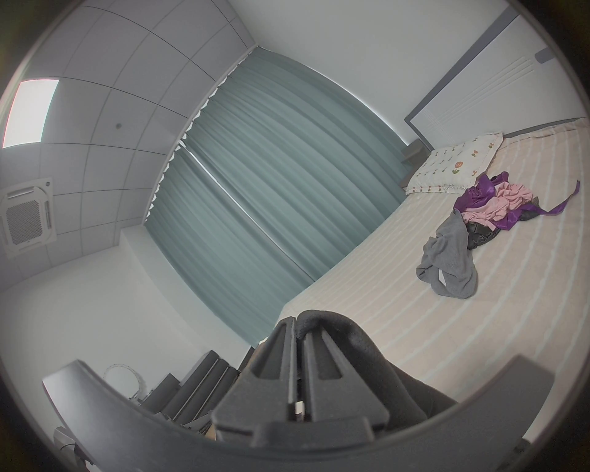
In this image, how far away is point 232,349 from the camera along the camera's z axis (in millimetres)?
2022

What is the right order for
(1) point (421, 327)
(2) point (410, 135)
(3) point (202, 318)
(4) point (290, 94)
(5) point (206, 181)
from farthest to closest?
(3) point (202, 318), (5) point (206, 181), (4) point (290, 94), (2) point (410, 135), (1) point (421, 327)

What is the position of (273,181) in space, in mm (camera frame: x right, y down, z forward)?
(-217, -577, 1605)

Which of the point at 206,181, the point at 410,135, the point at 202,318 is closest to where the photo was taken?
the point at 410,135

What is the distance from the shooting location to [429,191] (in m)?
0.811

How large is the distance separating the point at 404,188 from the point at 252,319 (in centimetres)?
248.9

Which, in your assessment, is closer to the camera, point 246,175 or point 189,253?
point 246,175

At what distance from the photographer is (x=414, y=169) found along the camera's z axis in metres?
1.296

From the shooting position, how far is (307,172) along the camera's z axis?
1.518 meters

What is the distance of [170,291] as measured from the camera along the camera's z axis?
1938 mm

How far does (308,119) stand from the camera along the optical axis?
1400mm

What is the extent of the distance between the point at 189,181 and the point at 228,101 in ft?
3.761

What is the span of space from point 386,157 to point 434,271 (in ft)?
4.586

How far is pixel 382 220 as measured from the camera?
1.459 metres

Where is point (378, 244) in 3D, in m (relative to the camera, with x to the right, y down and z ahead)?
(0.551, 0.050, 0.974)

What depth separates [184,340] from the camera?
1.776 m

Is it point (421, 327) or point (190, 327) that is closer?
point (421, 327)

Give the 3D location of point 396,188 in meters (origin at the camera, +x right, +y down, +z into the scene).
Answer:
(1.008, -0.470, 1.371)

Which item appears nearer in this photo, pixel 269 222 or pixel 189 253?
pixel 269 222

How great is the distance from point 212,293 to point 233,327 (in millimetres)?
638

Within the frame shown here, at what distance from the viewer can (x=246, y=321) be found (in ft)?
6.978

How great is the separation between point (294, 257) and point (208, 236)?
3.806ft

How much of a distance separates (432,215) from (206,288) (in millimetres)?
2654
